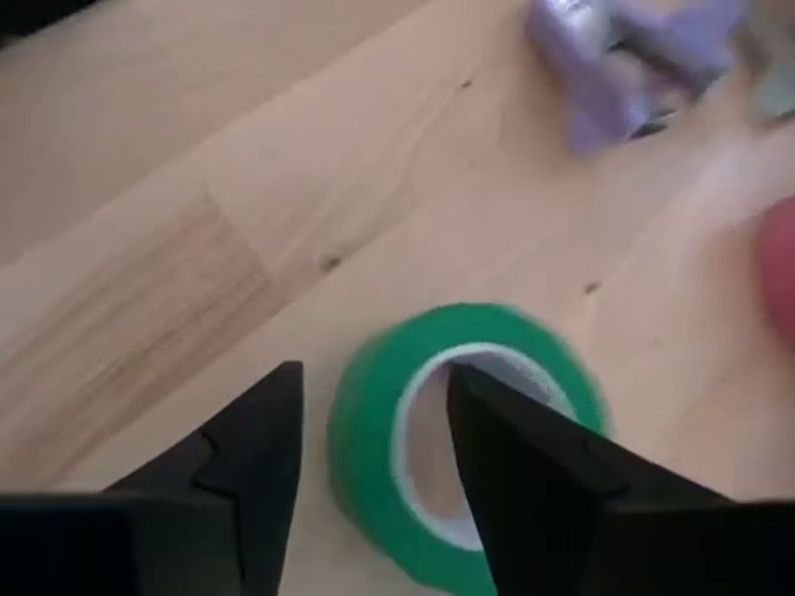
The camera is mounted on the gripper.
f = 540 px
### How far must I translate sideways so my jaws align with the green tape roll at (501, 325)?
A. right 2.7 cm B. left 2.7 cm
A

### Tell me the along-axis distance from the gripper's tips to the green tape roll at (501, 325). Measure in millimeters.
14 mm

